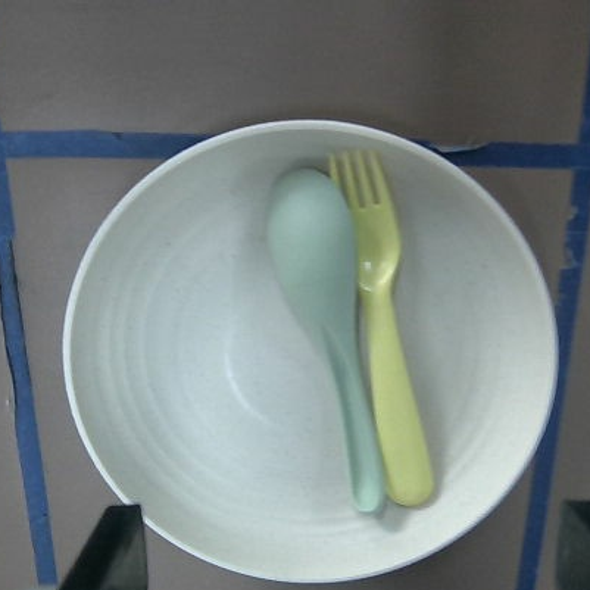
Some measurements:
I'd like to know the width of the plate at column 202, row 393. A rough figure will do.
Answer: 20 centimeters
